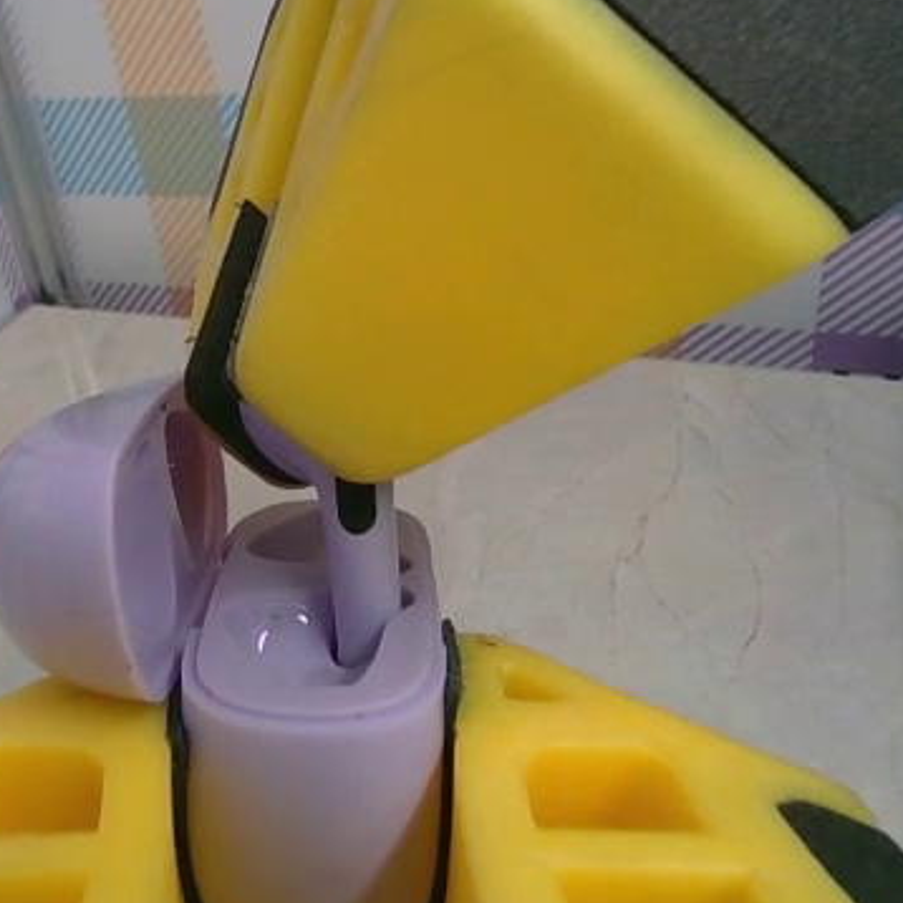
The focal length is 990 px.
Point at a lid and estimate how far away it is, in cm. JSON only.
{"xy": [104, 500], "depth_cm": 6.8}
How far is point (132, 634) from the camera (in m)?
0.07
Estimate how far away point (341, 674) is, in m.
0.08
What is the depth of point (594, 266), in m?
0.07
